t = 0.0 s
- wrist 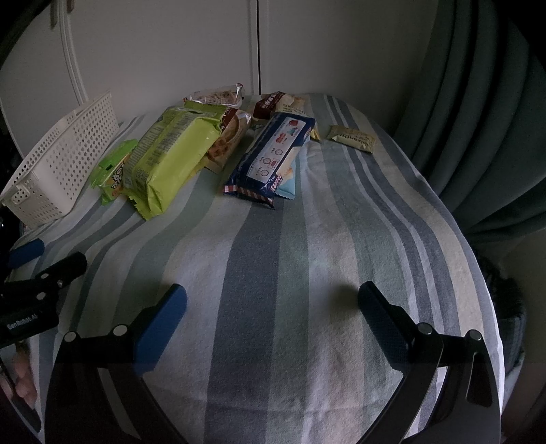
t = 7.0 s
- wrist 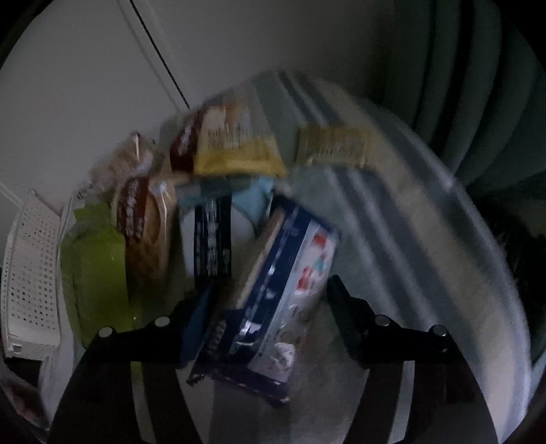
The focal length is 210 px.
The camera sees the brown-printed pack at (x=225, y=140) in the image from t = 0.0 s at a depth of 24.2 cm.
